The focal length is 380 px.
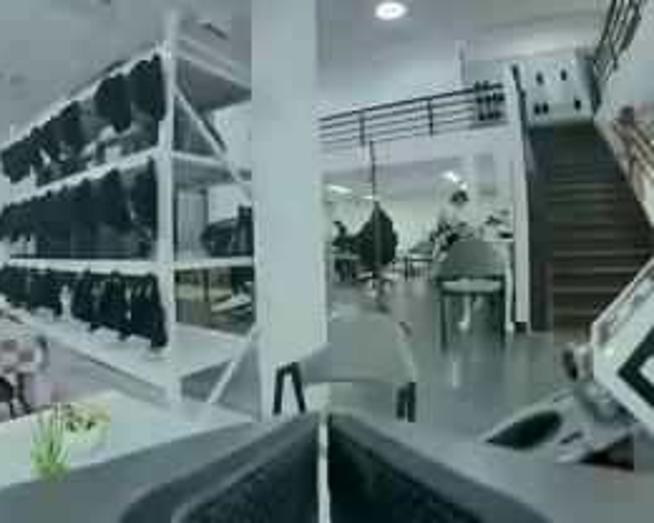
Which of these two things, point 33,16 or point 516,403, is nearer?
point 516,403

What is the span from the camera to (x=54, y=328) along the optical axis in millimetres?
1891

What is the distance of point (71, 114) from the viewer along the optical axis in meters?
1.546

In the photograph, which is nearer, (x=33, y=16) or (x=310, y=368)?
(x=310, y=368)

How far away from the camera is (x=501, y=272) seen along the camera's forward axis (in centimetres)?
253.4

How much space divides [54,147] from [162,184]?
1.047m

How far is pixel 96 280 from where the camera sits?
1.520m

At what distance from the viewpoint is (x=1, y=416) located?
1883 millimetres

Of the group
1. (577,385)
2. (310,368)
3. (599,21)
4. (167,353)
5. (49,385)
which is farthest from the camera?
(599,21)

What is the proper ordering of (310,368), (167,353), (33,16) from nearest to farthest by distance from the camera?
1. (167,353)
2. (310,368)
3. (33,16)

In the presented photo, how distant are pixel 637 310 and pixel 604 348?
0.026 metres

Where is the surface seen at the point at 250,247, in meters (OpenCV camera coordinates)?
(-0.355, -0.061, 1.727)

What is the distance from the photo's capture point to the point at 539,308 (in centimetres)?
284.4

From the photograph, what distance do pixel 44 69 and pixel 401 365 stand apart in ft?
13.877

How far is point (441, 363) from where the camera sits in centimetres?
248.0

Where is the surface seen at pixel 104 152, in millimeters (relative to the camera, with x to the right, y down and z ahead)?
(-1104, -527, 1654)

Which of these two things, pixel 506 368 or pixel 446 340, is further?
pixel 446 340

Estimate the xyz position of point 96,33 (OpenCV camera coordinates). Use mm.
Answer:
(-1965, -1909, 2566)

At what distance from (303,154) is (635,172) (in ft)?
15.044

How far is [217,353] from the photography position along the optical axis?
62.96 inches

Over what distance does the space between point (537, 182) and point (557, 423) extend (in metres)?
3.126

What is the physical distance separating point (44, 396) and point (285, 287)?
144.8 centimetres

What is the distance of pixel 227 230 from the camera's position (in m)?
1.737
